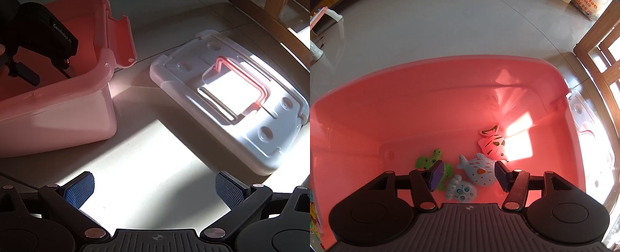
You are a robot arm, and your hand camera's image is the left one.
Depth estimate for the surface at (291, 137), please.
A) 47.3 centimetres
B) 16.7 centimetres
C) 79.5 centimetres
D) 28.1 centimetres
D
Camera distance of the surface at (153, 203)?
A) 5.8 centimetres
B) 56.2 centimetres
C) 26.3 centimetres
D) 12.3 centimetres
C
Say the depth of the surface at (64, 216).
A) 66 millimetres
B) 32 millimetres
A
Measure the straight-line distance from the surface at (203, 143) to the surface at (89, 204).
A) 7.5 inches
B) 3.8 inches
A
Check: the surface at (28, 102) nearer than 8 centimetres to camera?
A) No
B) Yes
A
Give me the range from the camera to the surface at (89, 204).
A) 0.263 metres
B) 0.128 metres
A
